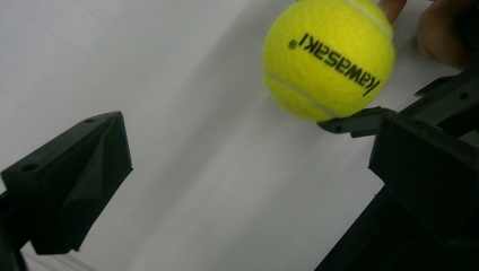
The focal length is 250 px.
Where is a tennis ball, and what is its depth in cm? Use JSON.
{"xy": [328, 49], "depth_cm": 10.8}
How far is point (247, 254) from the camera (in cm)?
22.5
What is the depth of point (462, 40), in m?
0.154
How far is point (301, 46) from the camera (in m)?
0.112
